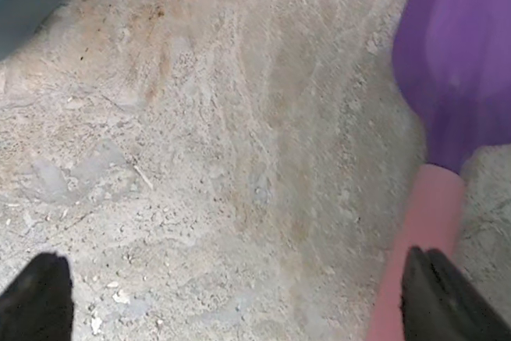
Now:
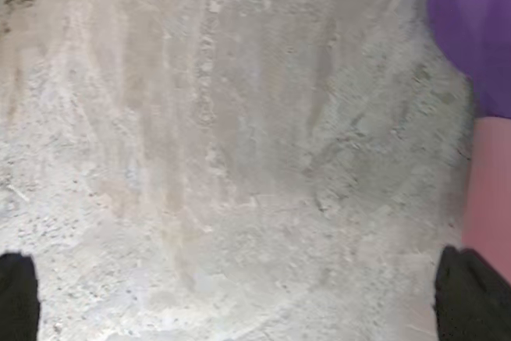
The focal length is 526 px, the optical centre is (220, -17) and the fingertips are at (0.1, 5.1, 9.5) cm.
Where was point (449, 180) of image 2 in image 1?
out of view
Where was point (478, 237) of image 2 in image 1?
out of view
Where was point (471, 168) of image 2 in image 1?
out of view
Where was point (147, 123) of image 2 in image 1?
[284, 144]
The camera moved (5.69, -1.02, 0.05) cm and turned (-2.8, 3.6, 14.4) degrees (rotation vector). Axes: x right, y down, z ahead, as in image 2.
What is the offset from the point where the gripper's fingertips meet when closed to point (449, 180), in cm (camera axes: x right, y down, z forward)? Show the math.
Same point in image 1: out of view, so can't triangulate
Estimated depth ≈ 20.4 cm
Right of the camera ≈ 8.9 cm
Down from the camera ≈ 7.1 cm
Offset = (right, down, depth) - fingertips = (8.9, 7.1, 20.4) - (0.1, 5.1, 9.5) = (8.8, 2.0, 10.9) cm
Between the fingers? no
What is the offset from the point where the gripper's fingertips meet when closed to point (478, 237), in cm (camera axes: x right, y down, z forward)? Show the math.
Same point in image 1: out of view, so can't triangulate
Estimated depth ≈ 18.2 cm
Right of the camera ≈ 8.9 cm
Down from the camera ≈ 8.2 cm
Offset = (right, down, depth) - fingertips = (8.9, 8.2, 18.2) - (0.1, 5.1, 9.5) = (8.8, 3.1, 8.7) cm
Between the fingers? no
